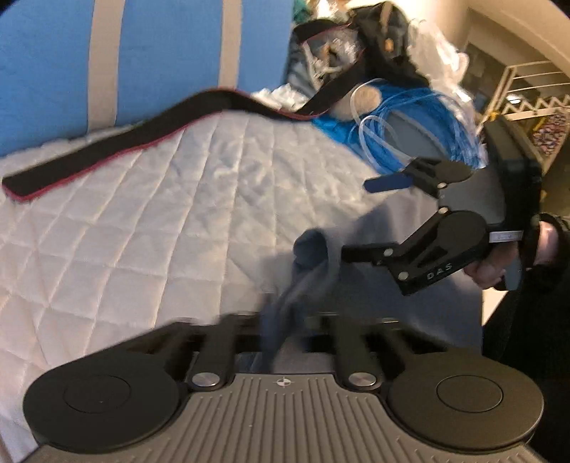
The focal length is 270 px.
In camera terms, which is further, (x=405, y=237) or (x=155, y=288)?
(x=405, y=237)

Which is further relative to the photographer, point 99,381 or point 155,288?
point 155,288

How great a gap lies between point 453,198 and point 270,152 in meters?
0.24

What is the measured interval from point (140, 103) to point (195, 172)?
0.15 m

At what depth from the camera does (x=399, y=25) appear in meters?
0.65

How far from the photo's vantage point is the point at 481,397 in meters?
0.04

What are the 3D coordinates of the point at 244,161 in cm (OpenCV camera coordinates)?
(-4.7, -9.4, 31.0)

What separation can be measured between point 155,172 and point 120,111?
130mm

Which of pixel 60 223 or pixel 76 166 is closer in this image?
pixel 60 223

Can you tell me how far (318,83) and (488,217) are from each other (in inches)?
18.13

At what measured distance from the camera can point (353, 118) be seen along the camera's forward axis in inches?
19.41

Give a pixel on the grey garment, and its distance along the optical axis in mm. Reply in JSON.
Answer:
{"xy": [313, 263], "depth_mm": 210}

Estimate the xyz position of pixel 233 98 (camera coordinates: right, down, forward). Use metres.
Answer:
(-0.081, -0.228, 0.381)

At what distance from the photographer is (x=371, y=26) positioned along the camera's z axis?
0.48 m

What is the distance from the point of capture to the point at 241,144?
1.085 feet

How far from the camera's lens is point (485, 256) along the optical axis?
0.18 m

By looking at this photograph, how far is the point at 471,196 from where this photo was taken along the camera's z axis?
175 millimetres

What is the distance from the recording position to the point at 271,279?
0.20m
